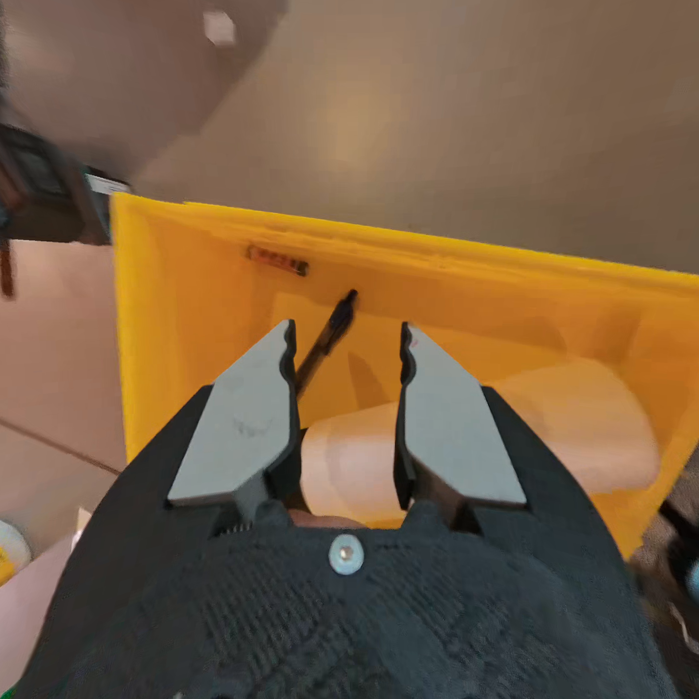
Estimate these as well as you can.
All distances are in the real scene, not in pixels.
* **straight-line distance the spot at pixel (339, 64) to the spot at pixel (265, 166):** 77 mm
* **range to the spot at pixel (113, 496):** 62 mm
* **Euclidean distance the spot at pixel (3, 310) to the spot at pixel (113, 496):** 390 mm
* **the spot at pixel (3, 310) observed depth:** 298 mm
